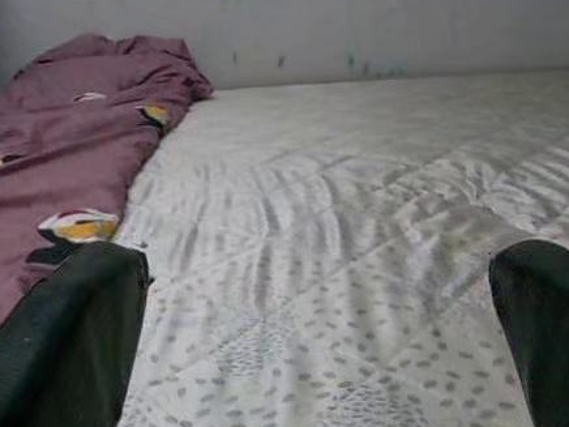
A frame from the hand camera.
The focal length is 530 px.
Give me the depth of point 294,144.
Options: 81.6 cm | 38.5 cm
81.6 cm
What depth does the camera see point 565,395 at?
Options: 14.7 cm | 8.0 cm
8.0 cm
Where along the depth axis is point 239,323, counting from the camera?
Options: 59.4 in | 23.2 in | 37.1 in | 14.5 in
14.5 in
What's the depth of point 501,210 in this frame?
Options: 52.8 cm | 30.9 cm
52.8 cm
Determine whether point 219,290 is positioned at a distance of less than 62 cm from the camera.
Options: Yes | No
Yes
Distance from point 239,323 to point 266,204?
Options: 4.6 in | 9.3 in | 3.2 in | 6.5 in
9.3 in
